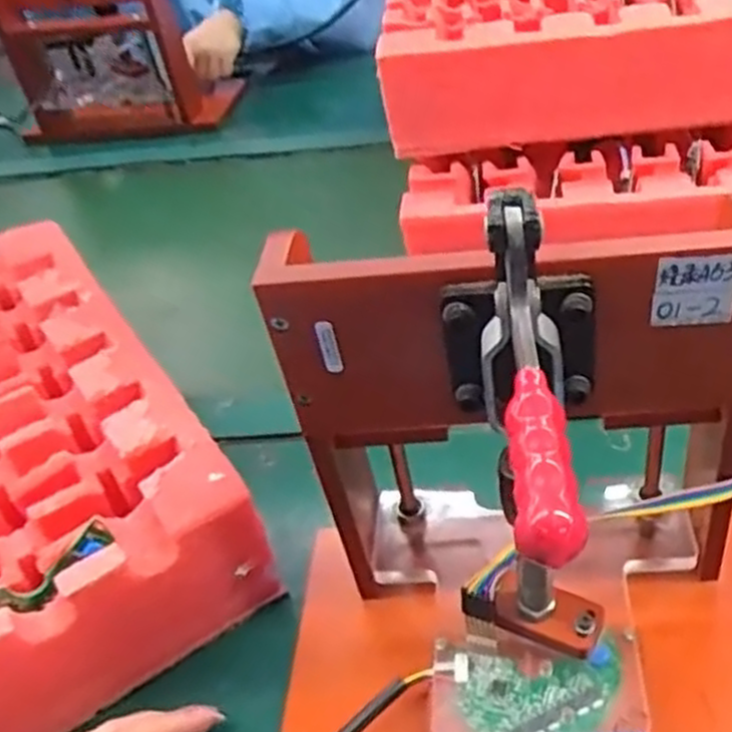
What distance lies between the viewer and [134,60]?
3.666 ft

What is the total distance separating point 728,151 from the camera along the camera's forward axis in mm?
585

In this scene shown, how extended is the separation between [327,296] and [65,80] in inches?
35.76

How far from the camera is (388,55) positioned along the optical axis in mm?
585

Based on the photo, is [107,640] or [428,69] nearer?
[107,640]

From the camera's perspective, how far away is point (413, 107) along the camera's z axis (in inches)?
23.79

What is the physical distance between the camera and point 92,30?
105.8cm

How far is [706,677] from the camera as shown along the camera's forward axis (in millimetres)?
358

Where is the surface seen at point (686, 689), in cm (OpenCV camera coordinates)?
(15.0, 15.1, 35.4)

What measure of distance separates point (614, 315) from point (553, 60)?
351 mm

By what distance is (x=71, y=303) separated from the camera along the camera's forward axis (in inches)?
21.74

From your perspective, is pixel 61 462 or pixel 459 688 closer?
pixel 459 688

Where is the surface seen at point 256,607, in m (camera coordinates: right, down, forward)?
(-0.058, 0.132, 0.445)

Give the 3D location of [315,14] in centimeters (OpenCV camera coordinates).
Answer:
(-6.6, -48.9, 112.0)

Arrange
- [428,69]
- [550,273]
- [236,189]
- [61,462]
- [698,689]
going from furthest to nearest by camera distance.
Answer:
[236,189], [428,69], [61,462], [698,689], [550,273]

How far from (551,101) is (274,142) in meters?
0.570

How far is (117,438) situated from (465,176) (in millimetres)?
347

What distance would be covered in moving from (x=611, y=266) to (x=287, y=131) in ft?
2.941

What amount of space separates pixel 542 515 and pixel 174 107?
38.70 inches

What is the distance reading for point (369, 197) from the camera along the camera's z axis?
103.2 cm

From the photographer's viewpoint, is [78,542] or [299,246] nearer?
[299,246]

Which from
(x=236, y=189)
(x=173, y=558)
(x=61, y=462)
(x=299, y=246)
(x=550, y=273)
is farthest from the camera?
(x=236, y=189)

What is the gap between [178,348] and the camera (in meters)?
0.690
